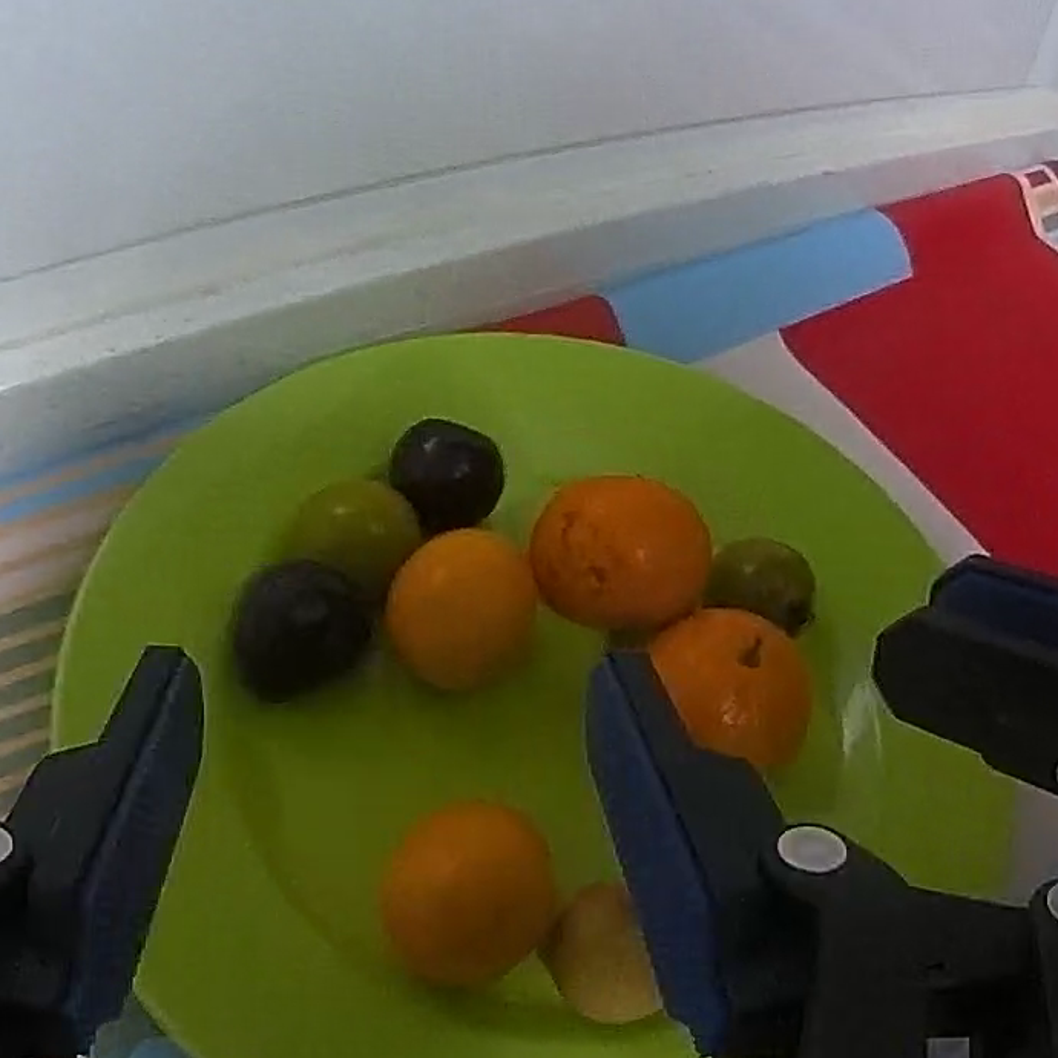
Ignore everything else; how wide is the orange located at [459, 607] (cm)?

roughly 3.4 cm

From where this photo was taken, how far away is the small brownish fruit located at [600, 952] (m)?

The depth is 0.146 m.

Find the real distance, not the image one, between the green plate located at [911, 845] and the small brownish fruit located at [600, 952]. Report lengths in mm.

83 mm or so.

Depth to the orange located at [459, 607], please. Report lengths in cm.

19.3 cm from the camera.

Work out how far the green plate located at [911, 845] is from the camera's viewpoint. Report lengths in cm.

I'd estimate 17.3 cm.

